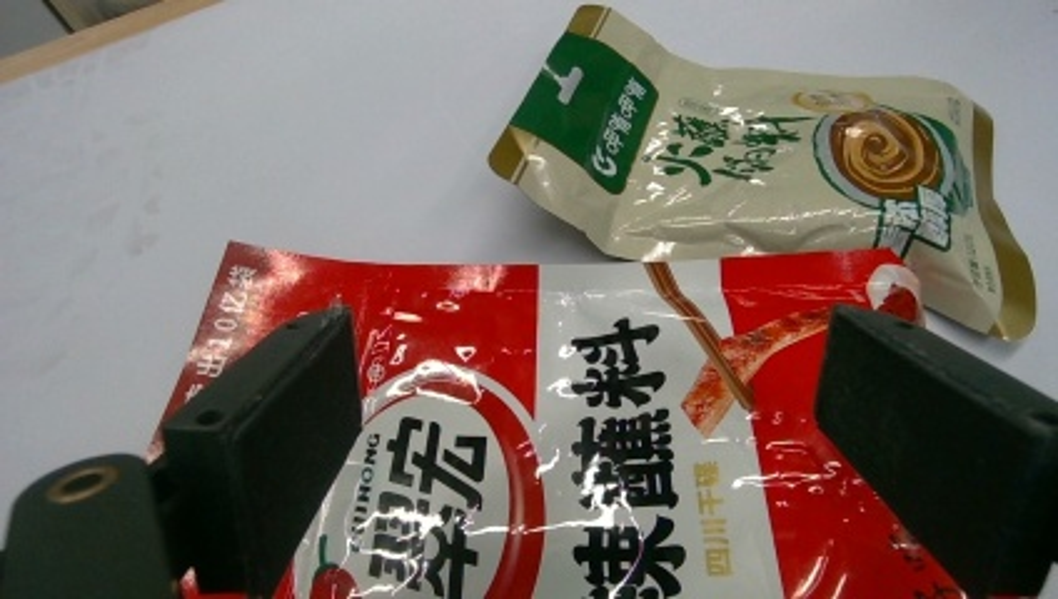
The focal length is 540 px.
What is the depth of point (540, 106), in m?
0.201
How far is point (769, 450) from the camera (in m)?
0.133
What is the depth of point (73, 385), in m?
0.184
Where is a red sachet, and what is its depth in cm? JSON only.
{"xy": [562, 435], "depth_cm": 15.2}
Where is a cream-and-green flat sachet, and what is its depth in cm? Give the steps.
Pixel: (774, 175)
Edge pixels: (517, 110), (1006, 220)
Apparent size = √((1006 − 517)² + (220 − 110)²) = 501 px
True size ≈ 17.3 cm
Distance from the camera = focal length × true size ÷ apparent size = 540 × 17.3 ÷ 501 = 18.6 cm
